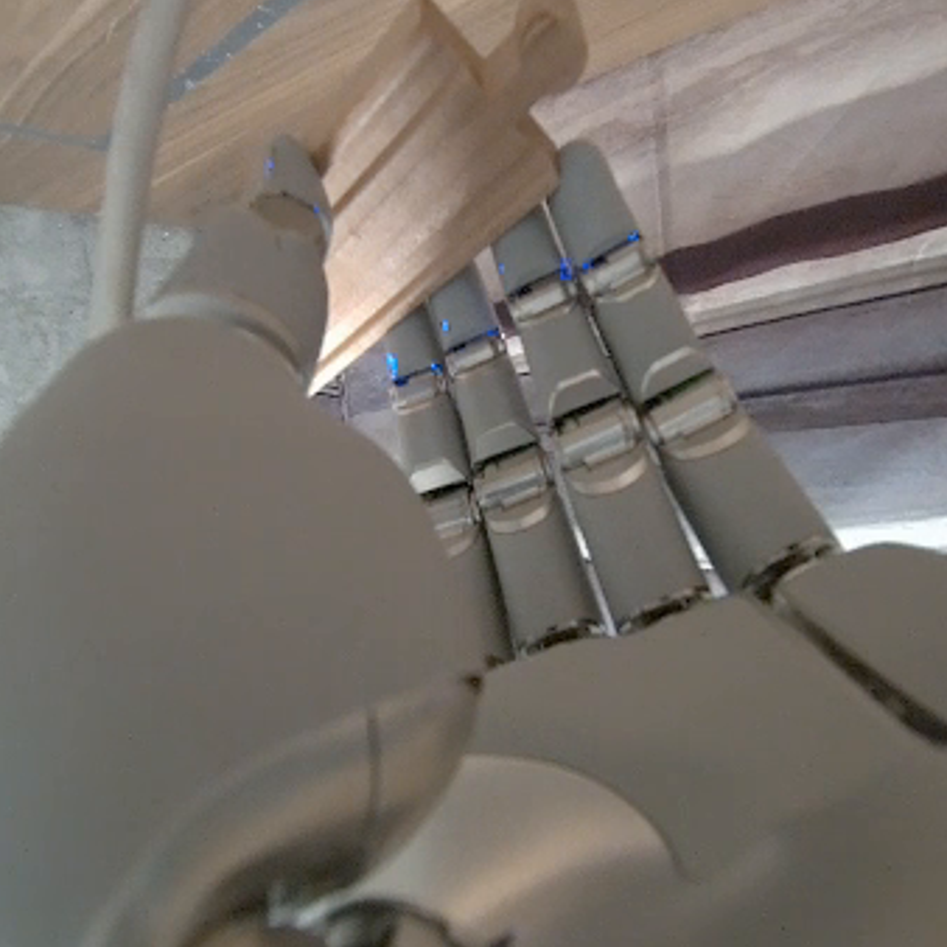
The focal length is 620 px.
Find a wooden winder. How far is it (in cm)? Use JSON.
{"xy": [421, 138], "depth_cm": 11.3}
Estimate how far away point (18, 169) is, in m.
0.602
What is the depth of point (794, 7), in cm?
43.3
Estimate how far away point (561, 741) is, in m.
0.062
